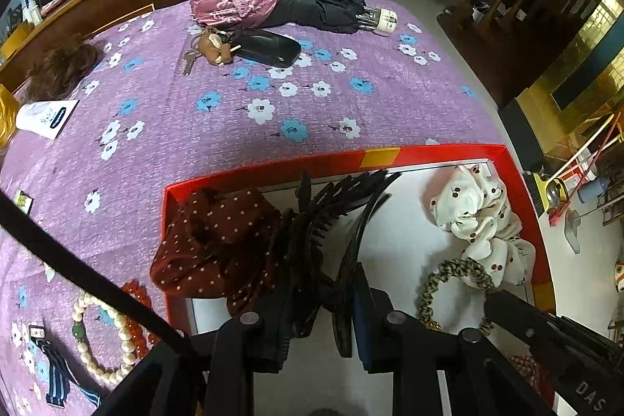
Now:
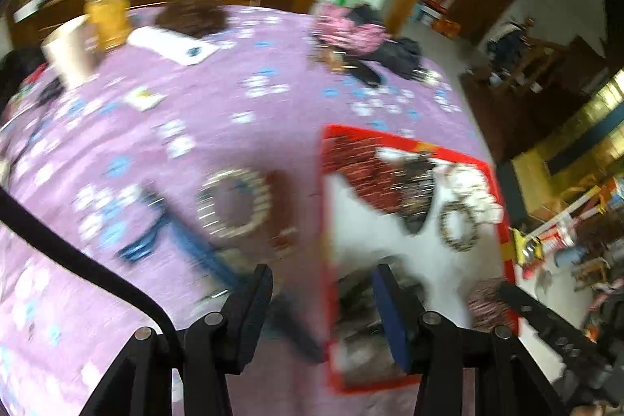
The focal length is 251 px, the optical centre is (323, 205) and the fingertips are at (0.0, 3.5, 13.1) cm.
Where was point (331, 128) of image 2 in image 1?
[174, 192]
